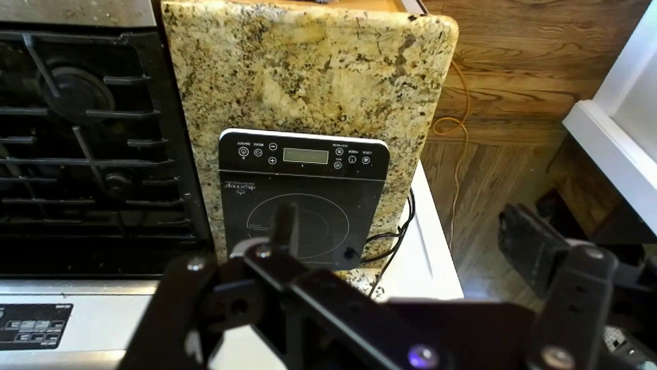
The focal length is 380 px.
- d(the granite counter at pixel (308, 72), point (607, 157)): 1.62 metres.
- more distant: the granite counter at pixel (308, 72) or point (258, 355): Point (258, 355).
- farther from lens, point (607, 157) or point (426, 341): Point (607, 157).
- which farther point (476, 227) or point (622, 239): Point (476, 227).
- range point (599, 45) to point (258, 355): 1.82 metres.
- point (599, 45) z-depth: 1.62 metres.
